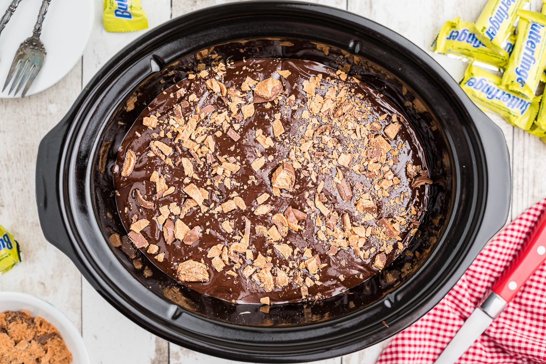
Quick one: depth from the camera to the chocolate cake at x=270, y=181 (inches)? 18.2 in
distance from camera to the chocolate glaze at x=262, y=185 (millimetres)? 462 mm
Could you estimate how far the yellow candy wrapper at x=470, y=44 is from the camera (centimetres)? 49.6 cm
